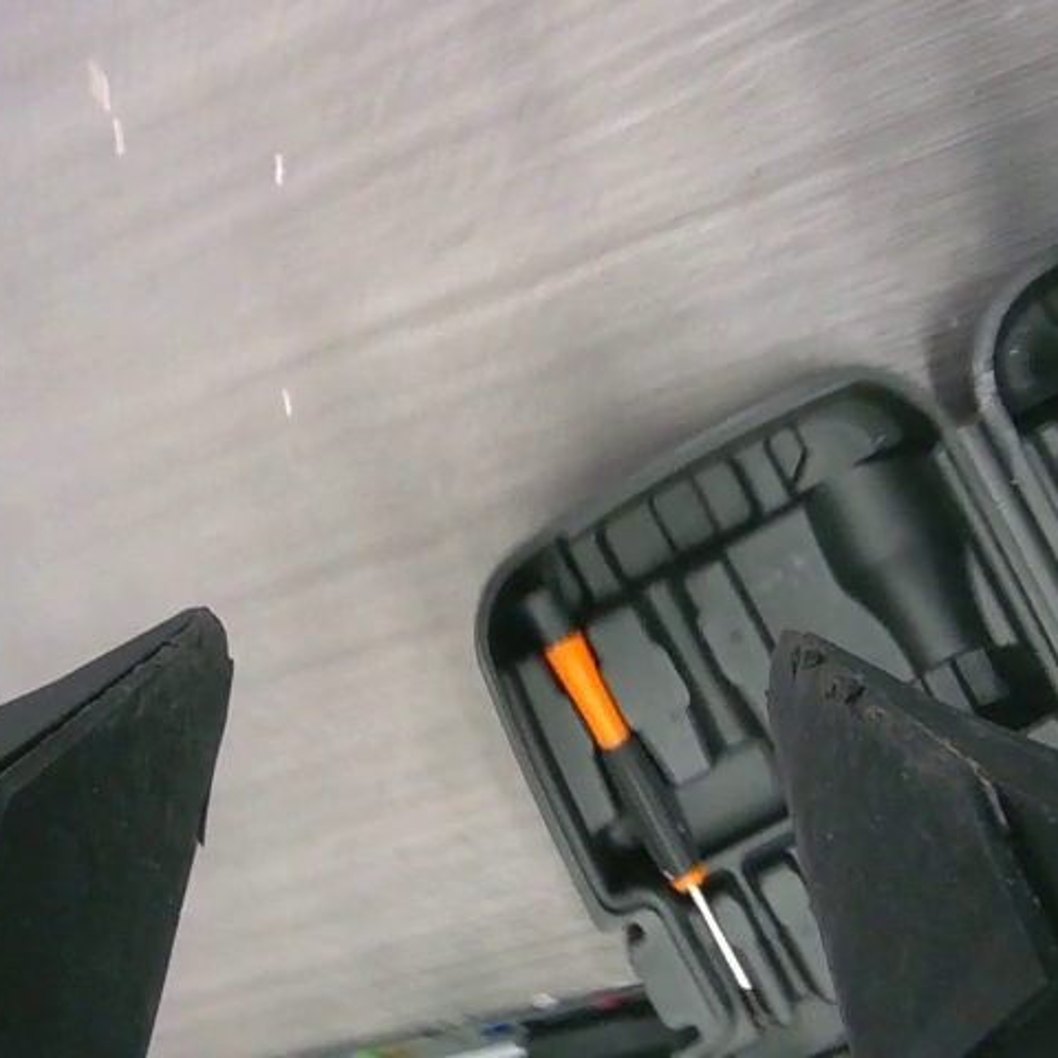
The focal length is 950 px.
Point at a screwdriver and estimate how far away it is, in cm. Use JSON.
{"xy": [635, 776], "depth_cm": 26.3}
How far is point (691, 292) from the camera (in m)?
0.286
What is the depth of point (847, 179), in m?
0.276
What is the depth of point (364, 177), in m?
0.298
